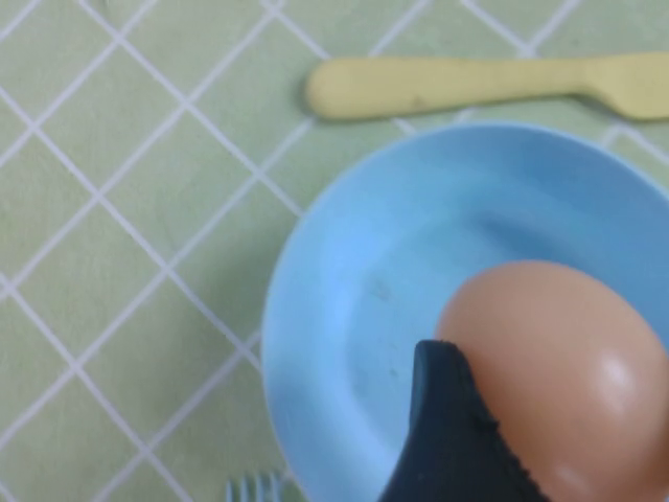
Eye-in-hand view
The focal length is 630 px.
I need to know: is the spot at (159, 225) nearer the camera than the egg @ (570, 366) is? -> Nope
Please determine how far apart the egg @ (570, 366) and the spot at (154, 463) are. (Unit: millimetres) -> Roughly 181 millimetres
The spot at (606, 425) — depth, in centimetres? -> Roughly 11.3 centimetres
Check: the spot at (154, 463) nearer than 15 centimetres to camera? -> Nope
